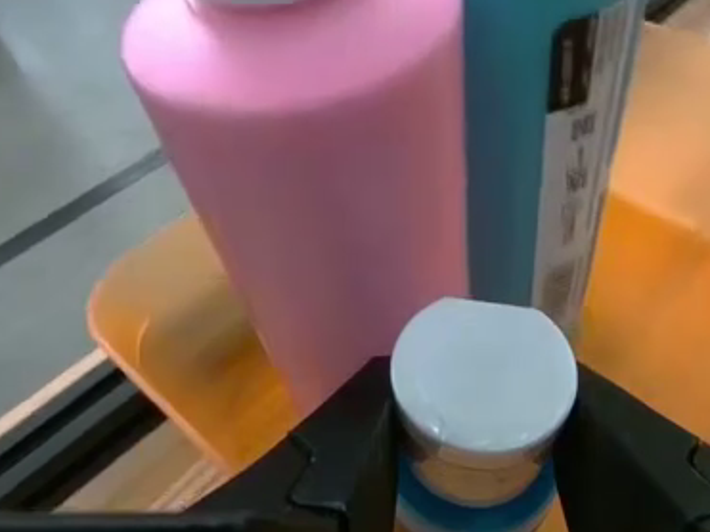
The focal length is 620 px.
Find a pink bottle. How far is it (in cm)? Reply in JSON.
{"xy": [293, 41], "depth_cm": 7.3}
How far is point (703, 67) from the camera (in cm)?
19.3
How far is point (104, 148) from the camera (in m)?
1.705
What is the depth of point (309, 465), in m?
0.068
